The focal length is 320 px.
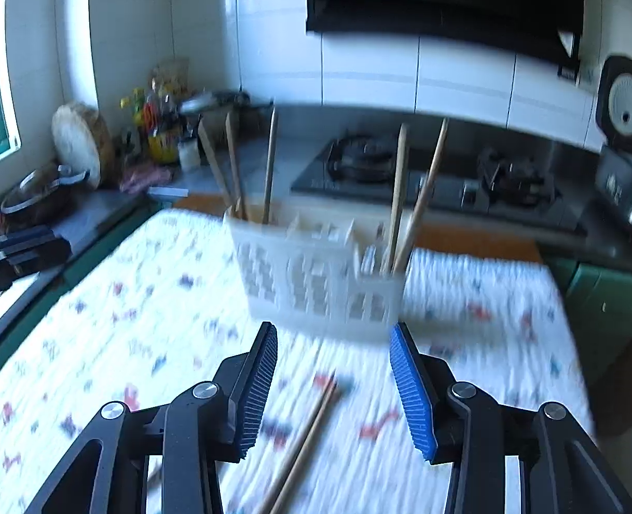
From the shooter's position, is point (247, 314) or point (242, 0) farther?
point (242, 0)

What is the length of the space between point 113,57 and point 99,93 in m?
0.147

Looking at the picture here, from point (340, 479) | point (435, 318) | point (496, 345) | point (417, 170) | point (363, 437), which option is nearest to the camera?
point (340, 479)

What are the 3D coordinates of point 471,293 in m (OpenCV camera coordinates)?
(0.226, 0.054, 0.425)

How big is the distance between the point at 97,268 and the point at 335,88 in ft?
3.067

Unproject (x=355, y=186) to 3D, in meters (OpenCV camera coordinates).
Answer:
(0.094, -0.170, 0.760)

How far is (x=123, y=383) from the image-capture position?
0.316m

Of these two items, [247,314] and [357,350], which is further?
[247,314]

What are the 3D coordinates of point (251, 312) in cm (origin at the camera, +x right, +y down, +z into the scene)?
(-8.3, 7.1, 40.2)

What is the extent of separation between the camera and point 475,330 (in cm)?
37.1

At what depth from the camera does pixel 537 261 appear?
0.482 metres

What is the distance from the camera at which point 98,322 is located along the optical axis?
395mm

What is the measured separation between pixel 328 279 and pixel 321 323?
6.9 cm

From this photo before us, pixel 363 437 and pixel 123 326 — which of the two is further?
pixel 123 326

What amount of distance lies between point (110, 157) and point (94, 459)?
99.9 cm

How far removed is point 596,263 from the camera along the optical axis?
0.528 m

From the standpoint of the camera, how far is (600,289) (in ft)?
1.748

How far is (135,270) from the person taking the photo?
499 mm

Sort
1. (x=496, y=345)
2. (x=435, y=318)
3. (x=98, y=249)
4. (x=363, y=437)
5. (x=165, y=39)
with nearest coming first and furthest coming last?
1. (x=363, y=437)
2. (x=496, y=345)
3. (x=435, y=318)
4. (x=98, y=249)
5. (x=165, y=39)

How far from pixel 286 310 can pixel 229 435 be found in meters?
0.304

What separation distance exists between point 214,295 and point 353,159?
1.871ft

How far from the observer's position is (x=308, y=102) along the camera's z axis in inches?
42.34

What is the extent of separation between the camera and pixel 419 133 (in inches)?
39.25
